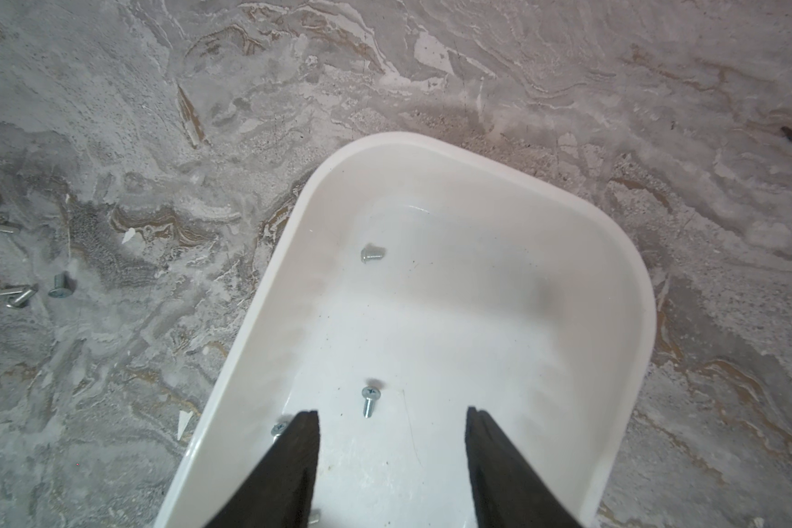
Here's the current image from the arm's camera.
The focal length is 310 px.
the screw at x=371, y=394 forward separation from the jaw tips along the tool axis: 0.07 m
lateral correction for the screw at x=371, y=394: left
